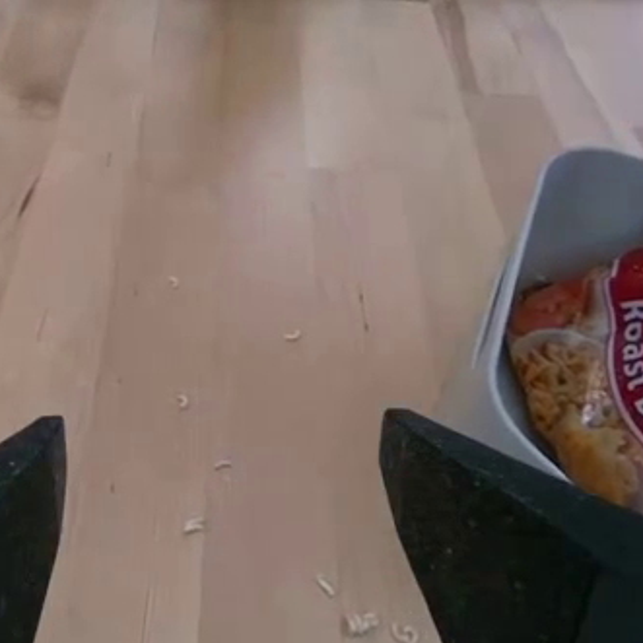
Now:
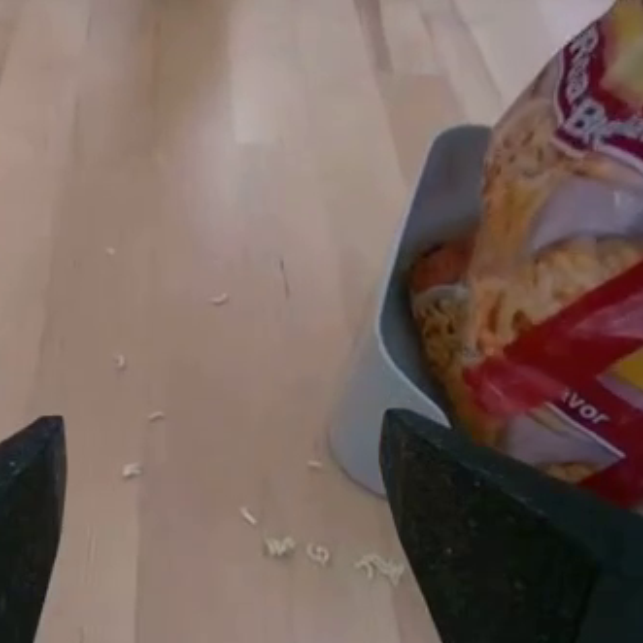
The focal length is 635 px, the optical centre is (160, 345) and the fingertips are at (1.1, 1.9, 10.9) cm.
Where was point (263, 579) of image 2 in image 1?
out of view
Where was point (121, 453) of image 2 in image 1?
[182, 505]
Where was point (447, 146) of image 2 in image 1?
[567, 169]
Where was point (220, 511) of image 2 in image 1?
[293, 578]
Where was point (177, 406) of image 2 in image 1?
[246, 455]
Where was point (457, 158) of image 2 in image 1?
[573, 184]
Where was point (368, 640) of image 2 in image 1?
out of view
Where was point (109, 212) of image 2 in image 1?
[173, 238]
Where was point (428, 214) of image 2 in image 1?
[541, 244]
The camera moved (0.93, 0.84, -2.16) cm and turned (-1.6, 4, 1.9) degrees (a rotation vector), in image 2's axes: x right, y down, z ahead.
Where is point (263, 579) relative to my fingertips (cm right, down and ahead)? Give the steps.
In image 1: out of view, so can't triangulate
Depth ≈ 22.8 cm
Right of the camera = (x − centre x) × depth ÷ focal length = (263 − 160) × 22.8 ÷ 635 = 3.7 cm
Down from the camera = (y − centre y) × depth ÷ focal length = (579 − 345) × 22.8 ÷ 635 = 8.4 cm
From the fingertips = (right, down, depth) − fingertips = (3.7, 8.4, 22.8) − (1.1, 1.9, 10.9) = (2.6, 6.5, 11.9) cm
Is that point where the fingertips would close? no
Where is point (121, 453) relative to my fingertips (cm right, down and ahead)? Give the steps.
In image 1: (182, 505)
Lens distortion: small
Without the rotation = (182, 505) rotated by (1.6, -4, -1.9) degrees = (143, 486)
Shift in y = 486 − 453 = 33 px
Pixels from centre = 486 − 345 = 141 px
Depth = (focal length × move down − pixels from centre × move ahead) ÷ shift = (635 × 0.84 − 141 × (-2.16)) ÷ 33 = (533.4 − (-304.56)) ÷ 33 = 837.96 ÷ 33 = 25.4 cm
Right of the camera = (x − centre x) × depth ÷ focal length = (121 − 160) × 25.4 ÷ 635 = -1.6 cm
Down from the camera = (y − centre y) × depth ÷ focal length = (453 − 345) × 25.4 ÷ 635 = 4.3 cm
From the fingertips = (right, down, depth) − fingertips = (-1.6, 4.3, 25.4) − (1.1, 1.9, 10.9) = (-2.7, 2.4, 14.5) cm
Is that point where the fingertips would close? no
